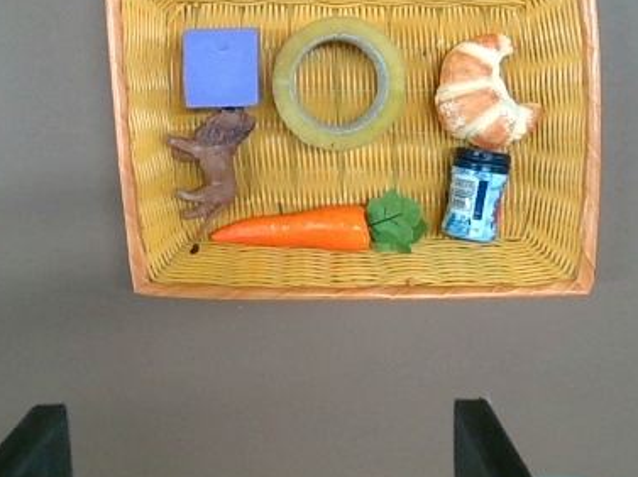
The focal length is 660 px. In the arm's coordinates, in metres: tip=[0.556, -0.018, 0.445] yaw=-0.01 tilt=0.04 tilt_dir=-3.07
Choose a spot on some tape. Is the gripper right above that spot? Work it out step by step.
Tape: pixel (342, 27)
Going straight down, the gripper lands at: (308, 181)
Offset right in the image ≈ 0.032 m
Offset up in the image ≈ 0.135 m
Image right, in the arm's axes = (cos(yaw), sin(yaw)) = (cos(-0.01), sin(-0.01)) = (1.000, -0.010)
Image up, in the arm's axes = (-sin(yaw), cos(yaw)) = (0.010, 1.000)
Move = offset right * image right + offset up * image up = 0.032 * (1.000, -0.010) + 0.135 * (0.010, 1.000) = (0.033, 0.135) m
Target = tip + move = (0.556, -0.018) + (0.033, 0.135) = (0.589, 0.117) m
Distance to move = sqrt(0.033^2 + 0.135^2) = 0.139 m
Lined up (within 0.02 m)? 0.139 >= 0.02, so no
